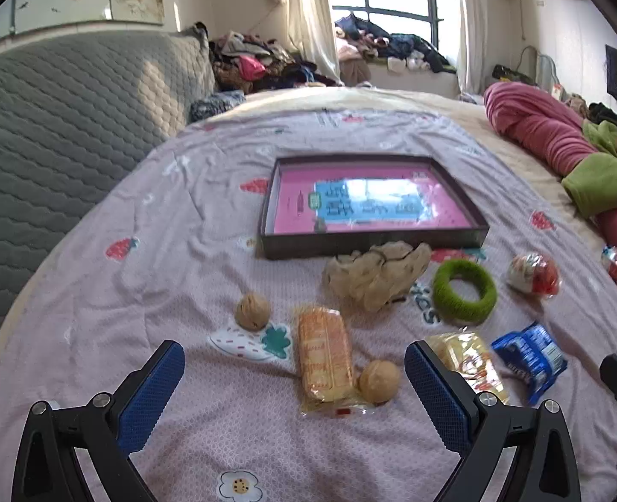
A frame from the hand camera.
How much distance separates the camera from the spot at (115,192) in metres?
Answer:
0.461 meters.
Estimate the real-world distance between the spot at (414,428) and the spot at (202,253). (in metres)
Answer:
0.303 meters.
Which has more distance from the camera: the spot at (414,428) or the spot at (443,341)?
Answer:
The spot at (443,341).
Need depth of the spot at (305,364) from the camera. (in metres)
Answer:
0.189 meters.
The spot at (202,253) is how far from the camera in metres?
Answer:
0.320 meters.
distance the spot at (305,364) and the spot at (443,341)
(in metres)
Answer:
0.113 meters.
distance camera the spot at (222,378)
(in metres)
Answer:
0.196 meters.
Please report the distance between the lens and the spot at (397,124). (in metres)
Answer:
0.682 meters.
